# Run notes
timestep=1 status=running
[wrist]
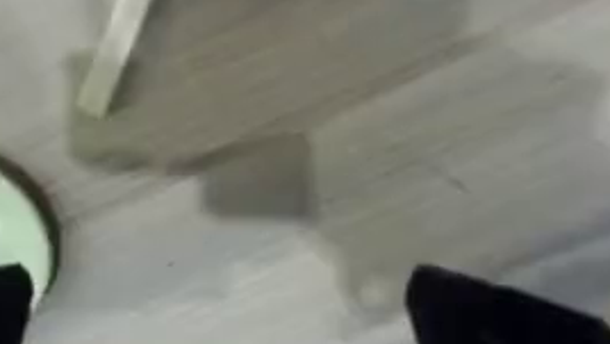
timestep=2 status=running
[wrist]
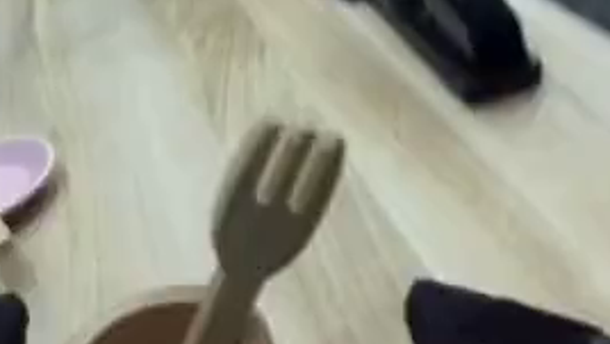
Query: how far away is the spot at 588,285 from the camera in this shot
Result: Roughly 10.6in from the viewpoint.
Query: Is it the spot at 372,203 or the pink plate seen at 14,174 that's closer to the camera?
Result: The spot at 372,203 is closer to the camera.
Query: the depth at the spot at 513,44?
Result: The spot at 513,44 sits about 14.4in away.
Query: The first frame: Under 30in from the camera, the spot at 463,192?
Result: Yes
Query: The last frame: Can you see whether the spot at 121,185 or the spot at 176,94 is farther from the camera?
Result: The spot at 176,94.
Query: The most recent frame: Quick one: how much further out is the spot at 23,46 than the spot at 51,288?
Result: I'd say 9.4in.
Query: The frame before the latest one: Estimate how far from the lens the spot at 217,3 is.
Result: About 11.9in.
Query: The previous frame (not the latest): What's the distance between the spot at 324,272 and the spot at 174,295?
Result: Roughly 2.4in.
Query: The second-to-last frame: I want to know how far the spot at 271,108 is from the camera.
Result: Maybe 12.4in.
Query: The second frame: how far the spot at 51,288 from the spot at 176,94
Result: The distance is about 6.1in.
